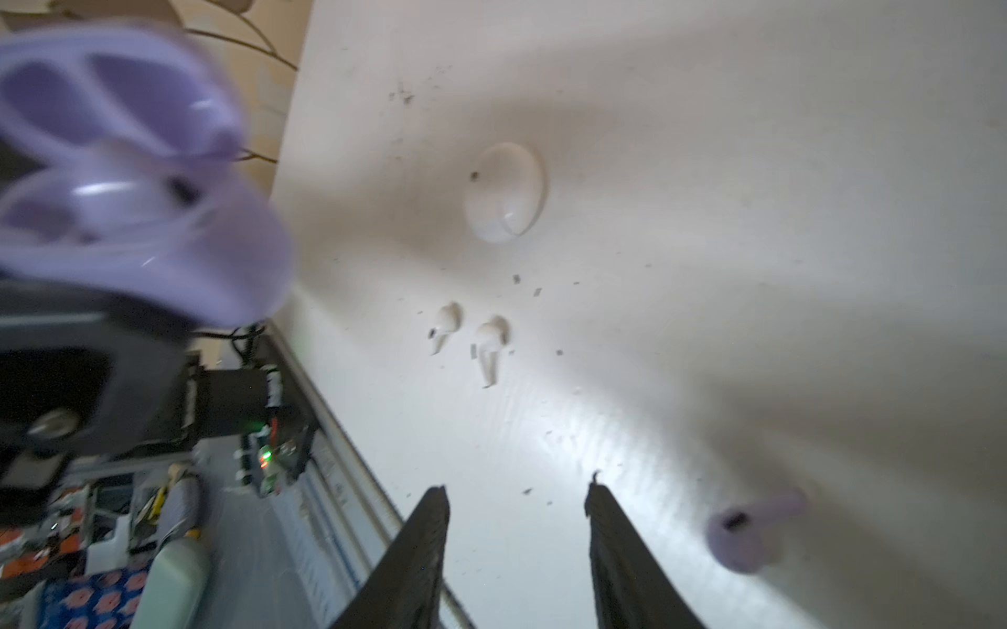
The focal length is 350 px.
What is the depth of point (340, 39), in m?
0.408
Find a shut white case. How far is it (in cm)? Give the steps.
Position in the image: (504, 193)
Edge pixels: (468, 181), (542, 207)
Apparent size = √((542 − 468)² + (207 − 181)²) = 78 px
Physical size ≈ 4.3 cm
Depth = focal length × physical size ÷ apparent size = 350 × 4.3 ÷ 78 = 19.3 cm
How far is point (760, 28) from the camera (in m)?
0.129
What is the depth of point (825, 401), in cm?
10.7
